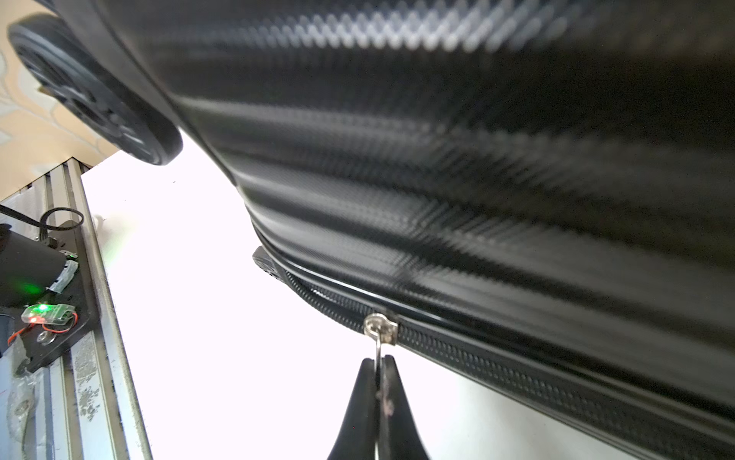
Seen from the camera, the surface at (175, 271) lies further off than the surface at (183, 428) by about 8.6 cm.
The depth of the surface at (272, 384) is 19.9 cm.
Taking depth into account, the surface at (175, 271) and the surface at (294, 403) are 19.8 cm apart.
